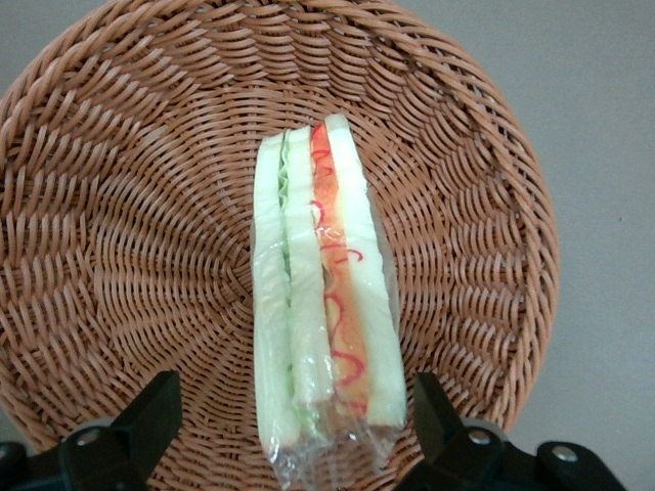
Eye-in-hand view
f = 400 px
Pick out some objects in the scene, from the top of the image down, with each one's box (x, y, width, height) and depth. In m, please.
1. brown wicker basket: [0, 0, 558, 490]; 0.225 m
2. wrapped sandwich: [252, 115, 154, 370]; 0.128 m

